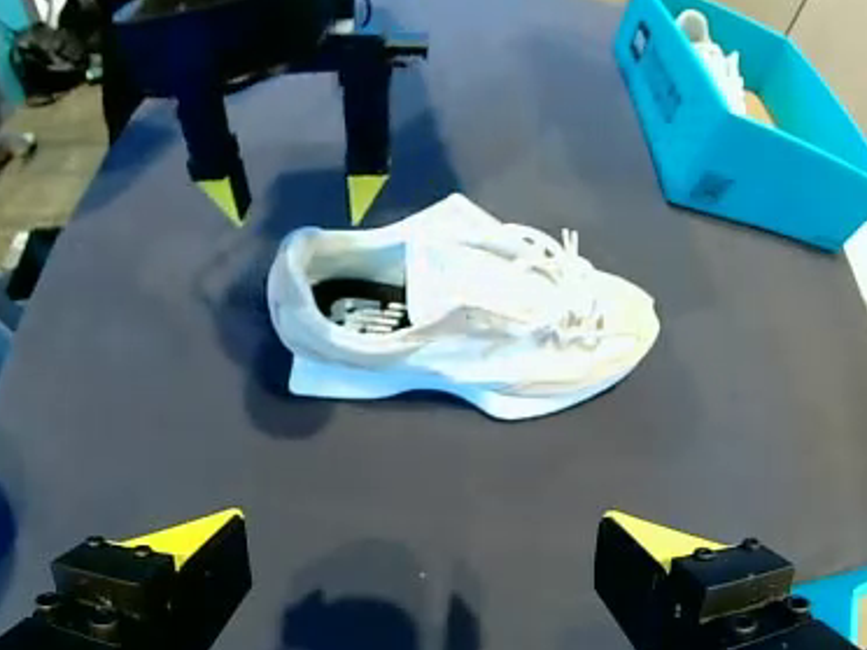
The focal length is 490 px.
Q: When rendering a z-buffer whose values increase with distance from the camera, which has the larger value, the shoebox or the white shoe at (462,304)?
A: The shoebox.
Q: Would the horizontal pixel coordinate of the centre be larger than that of the shoebox?
A: No.
Q: If the arm carries something sideways from the white shoe to the shoebox, which direction does it move across the picture, right or left?
A: Right.
Q: Suppose you tipped the photo onto its side so its top edge faced right. Which of the white shoe or the shoebox would sit nearer the left edge?
A: The white shoe.
